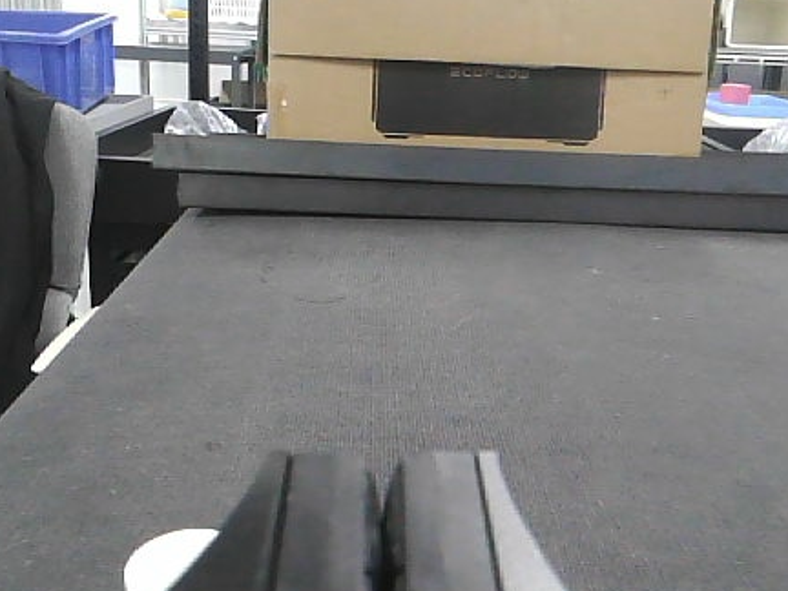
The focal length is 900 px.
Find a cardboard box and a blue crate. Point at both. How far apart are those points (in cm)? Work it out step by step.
Cardboard box: pixel (409, 39), depth ≈ 93.8 cm
Blue crate: pixel (55, 50), depth ≈ 150.5 cm
Gap across the image ≈ 57.1 cm
Depth gap = 150.5 - 93.8 = 56.7 cm
Distance = √(gap across the image² + depth gap²) = √(57.1² + 56.7²) = 80.5 cm
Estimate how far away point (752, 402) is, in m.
0.547
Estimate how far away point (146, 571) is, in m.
0.266
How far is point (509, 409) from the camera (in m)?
0.533
